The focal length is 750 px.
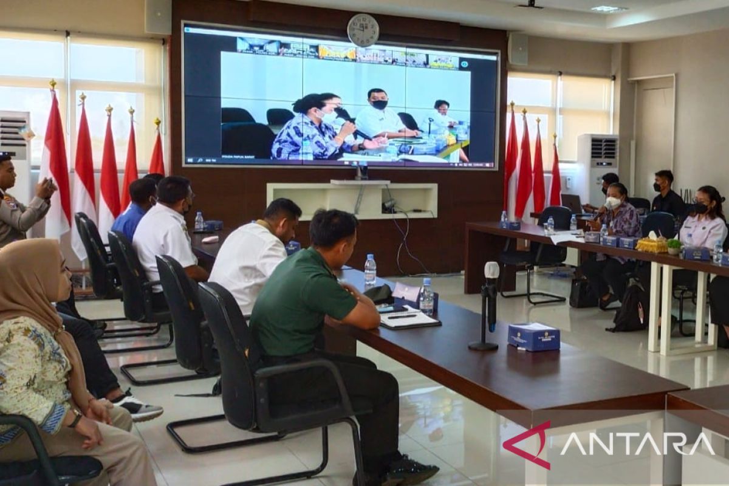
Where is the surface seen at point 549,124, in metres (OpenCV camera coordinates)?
(2.39, -1.52, 9.69)

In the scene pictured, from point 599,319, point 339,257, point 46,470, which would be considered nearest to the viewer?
point 46,470

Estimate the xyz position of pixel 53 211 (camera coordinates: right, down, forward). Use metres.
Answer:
(-2.91, -0.30, 7.02)

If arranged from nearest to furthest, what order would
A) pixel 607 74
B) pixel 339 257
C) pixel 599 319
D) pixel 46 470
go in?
pixel 46 470, pixel 339 257, pixel 599 319, pixel 607 74

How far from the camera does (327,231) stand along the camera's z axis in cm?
291

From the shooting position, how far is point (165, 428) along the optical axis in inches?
146

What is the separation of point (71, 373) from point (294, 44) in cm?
588

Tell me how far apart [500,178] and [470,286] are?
2.01 m

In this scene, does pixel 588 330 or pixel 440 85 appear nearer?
pixel 588 330

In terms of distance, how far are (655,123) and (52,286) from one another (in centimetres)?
911

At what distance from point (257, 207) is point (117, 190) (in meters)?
1.39

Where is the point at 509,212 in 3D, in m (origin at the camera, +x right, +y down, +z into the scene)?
(1.80, -0.37, 9.30)

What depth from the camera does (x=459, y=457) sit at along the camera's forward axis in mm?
3371

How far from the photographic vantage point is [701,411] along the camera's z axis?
6.59ft

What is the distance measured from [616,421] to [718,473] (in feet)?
0.98

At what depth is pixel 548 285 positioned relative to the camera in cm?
811

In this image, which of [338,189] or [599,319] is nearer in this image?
[599,319]

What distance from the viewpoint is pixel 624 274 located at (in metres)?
6.26

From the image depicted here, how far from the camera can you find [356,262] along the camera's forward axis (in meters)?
8.19

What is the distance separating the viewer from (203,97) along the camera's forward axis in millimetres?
7391

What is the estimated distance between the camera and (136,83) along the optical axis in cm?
752

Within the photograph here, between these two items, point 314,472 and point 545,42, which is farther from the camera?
point 545,42

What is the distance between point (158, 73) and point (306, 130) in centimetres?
160
